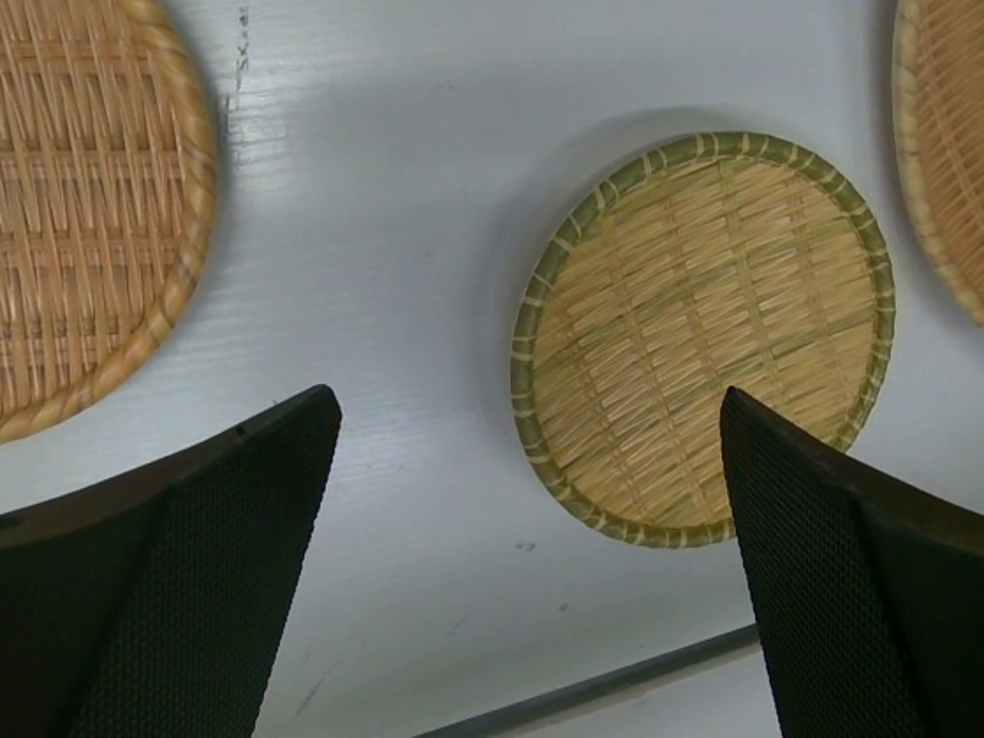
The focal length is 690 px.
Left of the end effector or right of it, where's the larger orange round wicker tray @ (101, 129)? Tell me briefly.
Left.
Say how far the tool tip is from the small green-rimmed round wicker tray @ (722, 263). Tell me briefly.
Distance is 0.162 m.
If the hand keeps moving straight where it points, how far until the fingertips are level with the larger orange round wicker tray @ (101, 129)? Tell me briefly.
Roughly 0.091 m.
